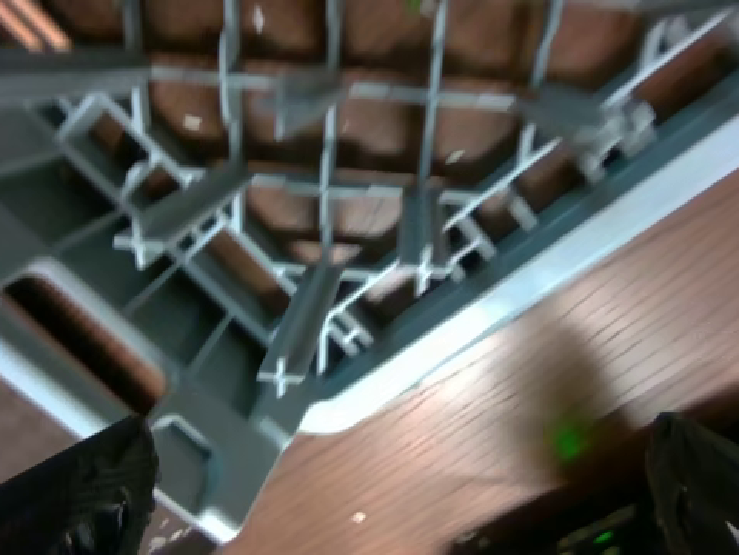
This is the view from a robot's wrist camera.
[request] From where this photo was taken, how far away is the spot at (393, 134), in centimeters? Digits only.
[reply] 20.6
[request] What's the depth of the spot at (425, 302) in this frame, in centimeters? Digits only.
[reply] 22.3
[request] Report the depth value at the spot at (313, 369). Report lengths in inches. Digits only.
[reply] 9.3
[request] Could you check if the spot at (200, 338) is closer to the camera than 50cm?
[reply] Yes.
